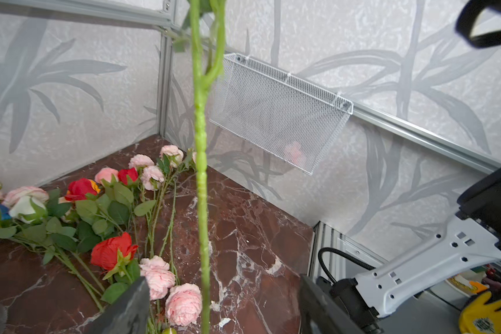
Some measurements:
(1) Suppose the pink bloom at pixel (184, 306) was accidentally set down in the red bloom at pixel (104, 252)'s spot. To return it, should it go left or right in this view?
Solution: Right
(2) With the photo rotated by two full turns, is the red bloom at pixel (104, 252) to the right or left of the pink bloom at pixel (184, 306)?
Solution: Left
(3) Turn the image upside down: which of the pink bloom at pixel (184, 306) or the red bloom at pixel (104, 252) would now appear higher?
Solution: The pink bloom
